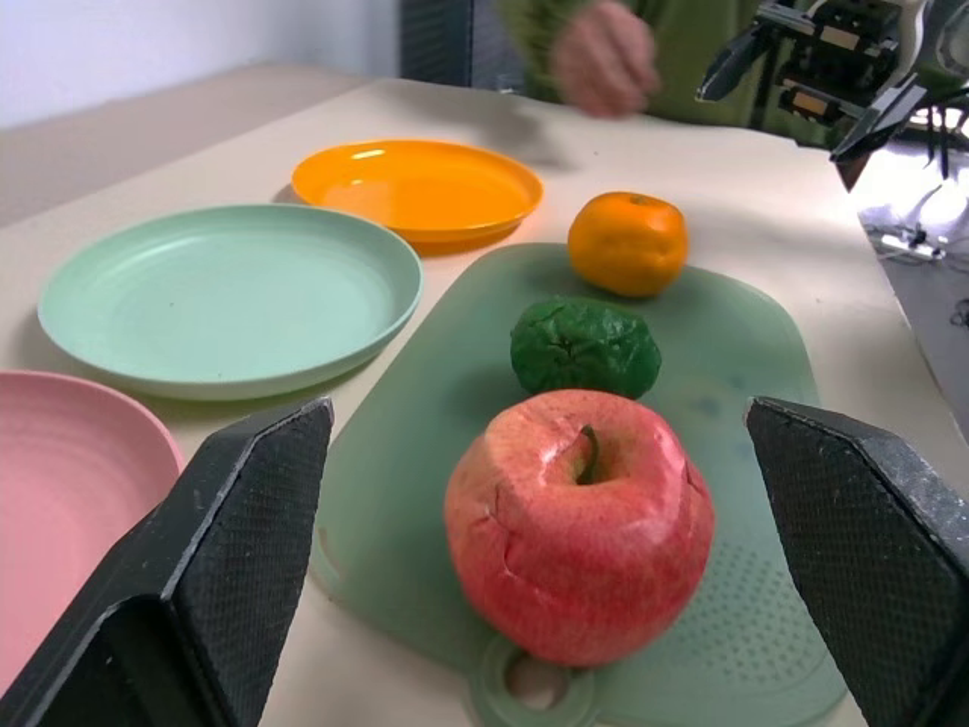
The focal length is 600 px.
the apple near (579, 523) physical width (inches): 2.8
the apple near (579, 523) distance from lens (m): 0.150
